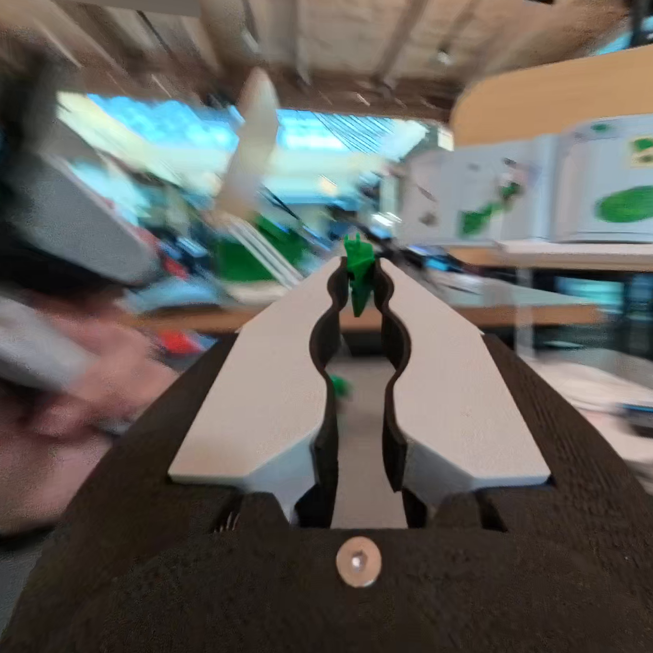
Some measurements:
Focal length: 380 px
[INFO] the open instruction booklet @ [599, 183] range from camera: 34.2cm
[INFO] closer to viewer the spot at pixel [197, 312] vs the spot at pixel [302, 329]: the spot at pixel [302, 329]
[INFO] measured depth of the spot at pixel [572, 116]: 37.5cm
